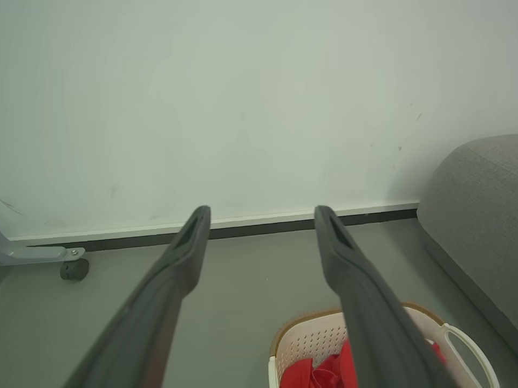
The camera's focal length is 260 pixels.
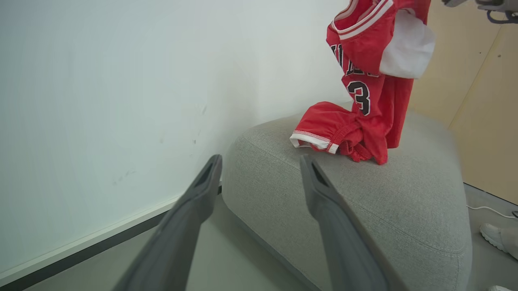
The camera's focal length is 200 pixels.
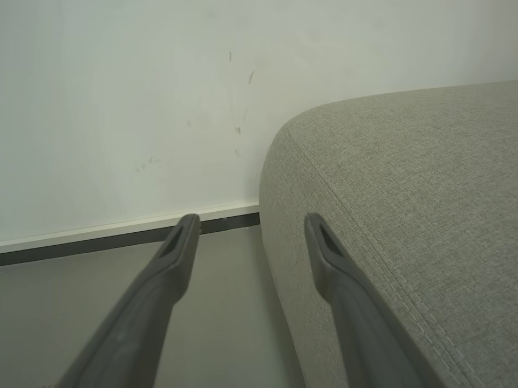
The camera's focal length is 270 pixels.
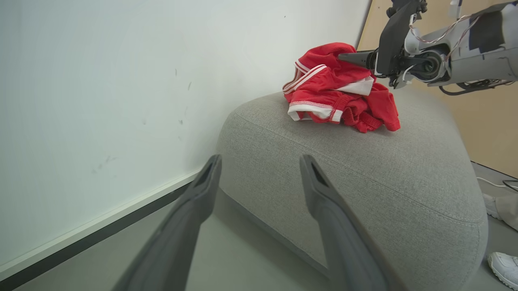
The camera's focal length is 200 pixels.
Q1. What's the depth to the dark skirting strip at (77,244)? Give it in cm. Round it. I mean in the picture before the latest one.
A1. about 58 centimeters

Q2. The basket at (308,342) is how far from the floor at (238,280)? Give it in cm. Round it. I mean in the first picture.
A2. about 25 centimeters

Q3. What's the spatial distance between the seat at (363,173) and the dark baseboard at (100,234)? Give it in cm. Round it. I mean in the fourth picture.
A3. about 59 centimeters

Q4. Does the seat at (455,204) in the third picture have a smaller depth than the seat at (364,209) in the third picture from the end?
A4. yes

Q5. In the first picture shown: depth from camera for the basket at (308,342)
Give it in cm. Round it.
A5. about 44 centimeters

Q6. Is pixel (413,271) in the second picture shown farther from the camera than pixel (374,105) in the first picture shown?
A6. no

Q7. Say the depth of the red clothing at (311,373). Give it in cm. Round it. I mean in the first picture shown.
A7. about 43 centimeters

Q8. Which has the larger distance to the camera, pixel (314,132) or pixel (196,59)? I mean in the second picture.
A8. pixel (196,59)

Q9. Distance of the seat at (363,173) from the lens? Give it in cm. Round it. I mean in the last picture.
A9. about 32 centimeters

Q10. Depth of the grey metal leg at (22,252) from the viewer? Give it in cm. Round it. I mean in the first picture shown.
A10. about 60 centimeters

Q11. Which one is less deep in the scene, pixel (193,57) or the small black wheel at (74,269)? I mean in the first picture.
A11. pixel (193,57)

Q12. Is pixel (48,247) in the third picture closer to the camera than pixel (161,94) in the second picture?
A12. no

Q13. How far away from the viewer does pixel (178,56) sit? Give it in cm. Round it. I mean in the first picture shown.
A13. about 52 centimeters

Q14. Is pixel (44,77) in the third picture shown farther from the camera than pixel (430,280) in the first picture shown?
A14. no

